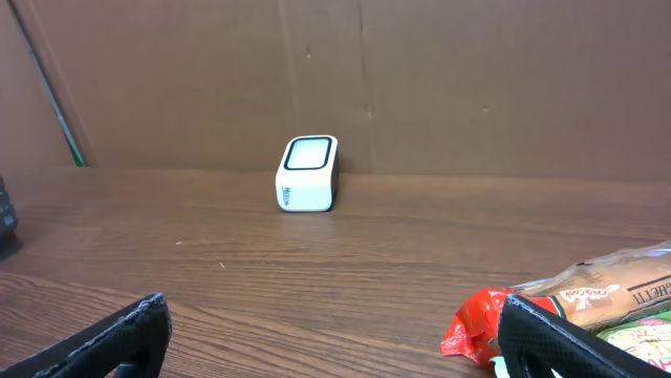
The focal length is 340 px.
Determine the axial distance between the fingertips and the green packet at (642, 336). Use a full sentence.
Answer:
The approach depth from the fingertips to the green packet at (642, 336) is about 95 millimetres.
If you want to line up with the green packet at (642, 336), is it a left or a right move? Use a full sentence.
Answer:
From the hand's current position, the green packet at (642, 336) is to the right.
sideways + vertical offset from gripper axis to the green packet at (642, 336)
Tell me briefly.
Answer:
You'd move 208 millimetres right and 114 millimetres down.
